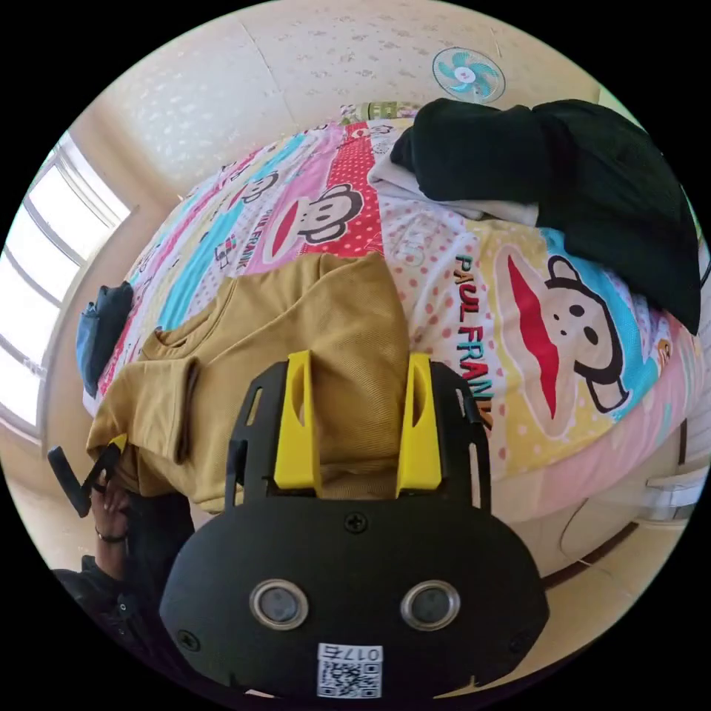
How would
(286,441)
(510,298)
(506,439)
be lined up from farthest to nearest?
(510,298) → (506,439) → (286,441)

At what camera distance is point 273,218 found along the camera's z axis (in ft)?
1.14

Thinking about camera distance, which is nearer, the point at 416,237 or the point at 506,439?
the point at 506,439

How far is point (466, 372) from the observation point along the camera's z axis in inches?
5.96

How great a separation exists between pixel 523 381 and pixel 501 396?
26 millimetres

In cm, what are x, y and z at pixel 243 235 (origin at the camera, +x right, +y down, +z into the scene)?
(-23.4, -26.7, 35.4)

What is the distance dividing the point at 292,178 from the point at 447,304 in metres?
0.57

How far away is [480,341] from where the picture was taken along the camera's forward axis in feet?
0.52

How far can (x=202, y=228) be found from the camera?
455 mm

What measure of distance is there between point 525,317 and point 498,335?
43 mm

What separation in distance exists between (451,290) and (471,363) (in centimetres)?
7.4

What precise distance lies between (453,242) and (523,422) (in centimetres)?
20.6

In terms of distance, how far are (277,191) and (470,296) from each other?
0.54 meters

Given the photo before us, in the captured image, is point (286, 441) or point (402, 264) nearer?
point (286, 441)

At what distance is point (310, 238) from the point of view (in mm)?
275

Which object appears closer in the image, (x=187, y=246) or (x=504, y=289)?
(x=504, y=289)

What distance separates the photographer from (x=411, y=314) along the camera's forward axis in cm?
17.7

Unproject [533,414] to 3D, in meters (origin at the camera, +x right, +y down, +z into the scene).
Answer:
(0.144, 0.042, 0.126)

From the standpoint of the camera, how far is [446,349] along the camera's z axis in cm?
16.1

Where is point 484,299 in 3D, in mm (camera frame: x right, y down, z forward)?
(125, -60, 172)

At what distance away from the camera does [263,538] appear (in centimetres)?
3.9

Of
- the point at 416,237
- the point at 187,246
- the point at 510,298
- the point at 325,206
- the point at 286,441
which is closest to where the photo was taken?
the point at 286,441

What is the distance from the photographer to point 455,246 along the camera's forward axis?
19.9 cm
